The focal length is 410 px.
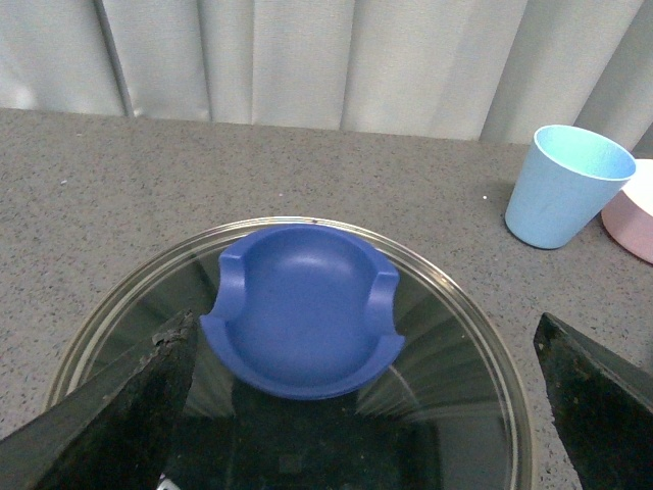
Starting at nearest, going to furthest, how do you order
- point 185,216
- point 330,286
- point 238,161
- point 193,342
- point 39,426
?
1. point 39,426
2. point 193,342
3. point 330,286
4. point 185,216
5. point 238,161

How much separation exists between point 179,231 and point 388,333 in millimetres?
245

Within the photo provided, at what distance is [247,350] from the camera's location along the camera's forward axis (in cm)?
10.9

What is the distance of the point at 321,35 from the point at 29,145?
0.290 m

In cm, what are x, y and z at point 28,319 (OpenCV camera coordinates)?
(-18.3, 4.2, 24.8)

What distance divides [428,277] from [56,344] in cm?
21.7

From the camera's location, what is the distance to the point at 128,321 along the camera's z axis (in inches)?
6.36

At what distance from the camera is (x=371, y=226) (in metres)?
0.346

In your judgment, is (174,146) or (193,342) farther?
(174,146)

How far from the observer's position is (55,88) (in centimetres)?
40.2

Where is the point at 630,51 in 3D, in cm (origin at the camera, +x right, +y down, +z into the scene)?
(32.4, -21.3, 43.1)

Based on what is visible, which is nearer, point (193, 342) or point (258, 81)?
point (193, 342)

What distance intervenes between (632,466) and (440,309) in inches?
4.23

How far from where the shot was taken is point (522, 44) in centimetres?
42.5

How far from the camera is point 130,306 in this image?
165mm

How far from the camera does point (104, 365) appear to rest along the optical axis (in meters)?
0.148

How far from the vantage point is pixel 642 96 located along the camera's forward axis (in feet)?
1.482

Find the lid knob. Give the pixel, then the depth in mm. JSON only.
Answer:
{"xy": [301, 312], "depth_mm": 122}
